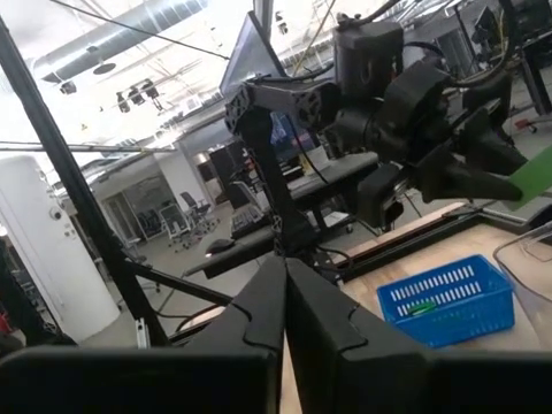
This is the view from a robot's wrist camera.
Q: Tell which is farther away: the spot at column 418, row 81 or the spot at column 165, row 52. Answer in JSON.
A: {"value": "spot at column 165, row 52"}
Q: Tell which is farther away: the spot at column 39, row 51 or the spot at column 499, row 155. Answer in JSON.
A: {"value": "spot at column 39, row 51"}
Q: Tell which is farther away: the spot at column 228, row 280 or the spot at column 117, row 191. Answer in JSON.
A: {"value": "spot at column 117, row 191"}
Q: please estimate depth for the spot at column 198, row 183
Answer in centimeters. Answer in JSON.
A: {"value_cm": 468}
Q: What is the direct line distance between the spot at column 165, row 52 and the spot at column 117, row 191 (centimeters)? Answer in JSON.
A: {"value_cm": 177}
